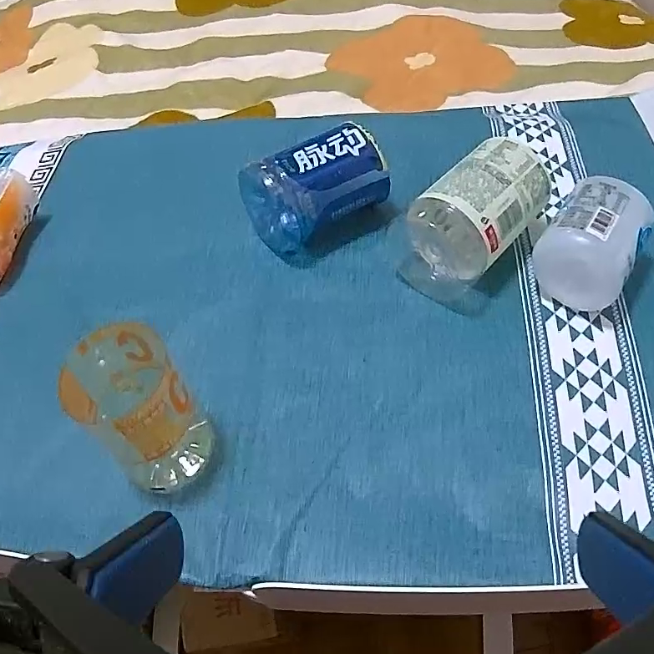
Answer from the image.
[request] Imagine a barrier running down the left edge of the frame. Which would be nearer to it sideways, the blue cup at (316, 188) or the frosted white cup at (595, 242)?
[reply] the blue cup
[request] Putting the frosted white cup at (595, 242) and the blue cup at (316, 188) in a lunchbox without changing their sideways order in the image, on which side does the frosted white cup at (595, 242) end up: right or left?
[reply] right
